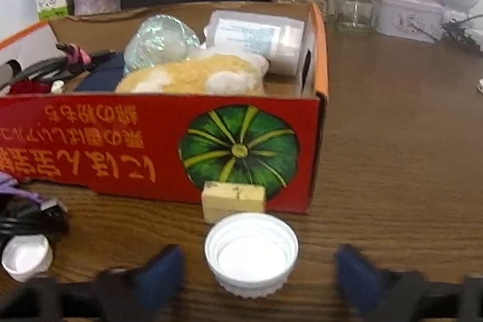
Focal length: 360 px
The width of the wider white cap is 0.041 m.
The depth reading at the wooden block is 0.177 m.
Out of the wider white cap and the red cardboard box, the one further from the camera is the red cardboard box.
